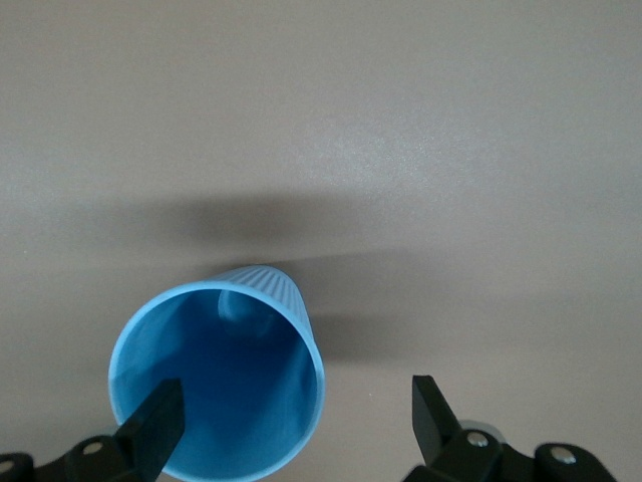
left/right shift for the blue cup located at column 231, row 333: left: 5 centimeters
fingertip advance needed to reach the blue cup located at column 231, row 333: 9 centimeters
